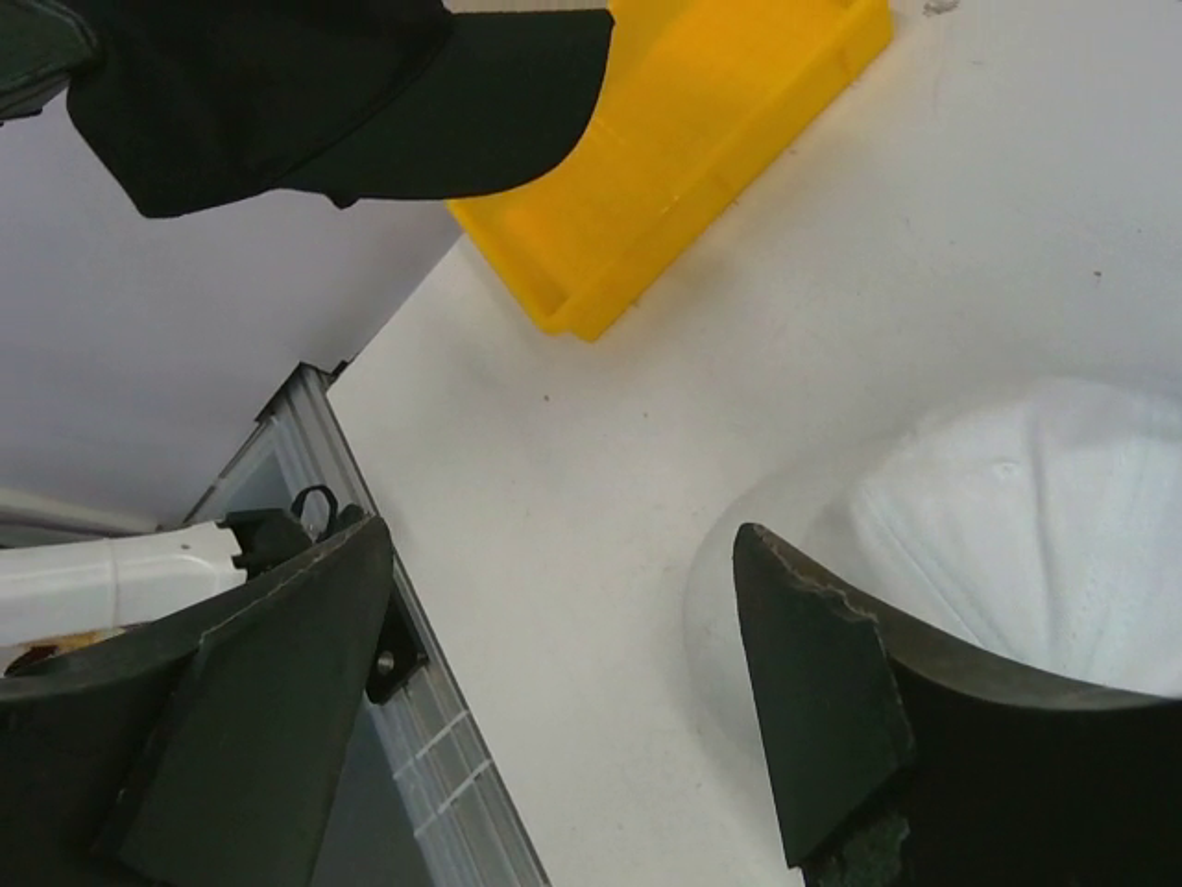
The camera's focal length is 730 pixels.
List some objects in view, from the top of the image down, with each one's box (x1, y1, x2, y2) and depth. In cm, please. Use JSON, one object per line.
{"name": "yellow plastic bin", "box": [451, 0, 892, 340], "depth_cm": 65.4}
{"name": "white cap", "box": [802, 379, 1182, 697], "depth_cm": 19.3}

